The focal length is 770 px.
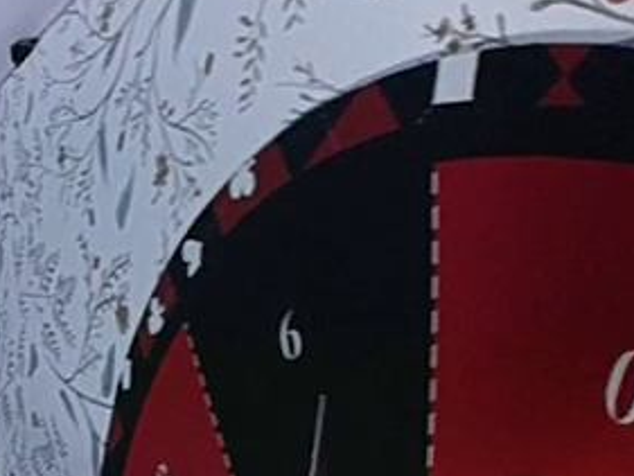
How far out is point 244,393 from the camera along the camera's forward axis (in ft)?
0.777

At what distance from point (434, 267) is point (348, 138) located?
0.045 metres

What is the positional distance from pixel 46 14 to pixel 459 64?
15.85 inches

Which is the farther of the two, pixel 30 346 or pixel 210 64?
pixel 30 346

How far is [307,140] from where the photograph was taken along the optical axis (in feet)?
0.693

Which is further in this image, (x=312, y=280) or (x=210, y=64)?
(x=210, y=64)

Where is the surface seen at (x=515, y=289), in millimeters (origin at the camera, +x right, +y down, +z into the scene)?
(40, 10, 150)

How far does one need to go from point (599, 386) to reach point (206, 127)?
0.173 metres

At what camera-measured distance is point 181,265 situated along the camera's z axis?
27.7 centimetres

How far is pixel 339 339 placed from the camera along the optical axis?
7.76 inches

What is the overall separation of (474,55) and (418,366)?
70 millimetres

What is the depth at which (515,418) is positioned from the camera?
14.8 cm

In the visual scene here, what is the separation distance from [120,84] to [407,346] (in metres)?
0.216

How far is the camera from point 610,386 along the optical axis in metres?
0.130

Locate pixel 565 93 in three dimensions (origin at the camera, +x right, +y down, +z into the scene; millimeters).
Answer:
(47, -28, 140)

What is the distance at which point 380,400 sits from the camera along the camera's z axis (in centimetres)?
18.4

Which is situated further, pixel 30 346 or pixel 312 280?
pixel 30 346

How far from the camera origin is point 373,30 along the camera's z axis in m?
0.191

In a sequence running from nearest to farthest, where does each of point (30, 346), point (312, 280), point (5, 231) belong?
point (312, 280) → point (30, 346) → point (5, 231)

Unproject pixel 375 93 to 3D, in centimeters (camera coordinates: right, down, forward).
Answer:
(1.4, -3.5, 18.7)

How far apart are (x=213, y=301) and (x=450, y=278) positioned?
0.111m

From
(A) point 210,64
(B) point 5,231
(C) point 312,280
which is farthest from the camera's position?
(B) point 5,231

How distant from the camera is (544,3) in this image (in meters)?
0.147
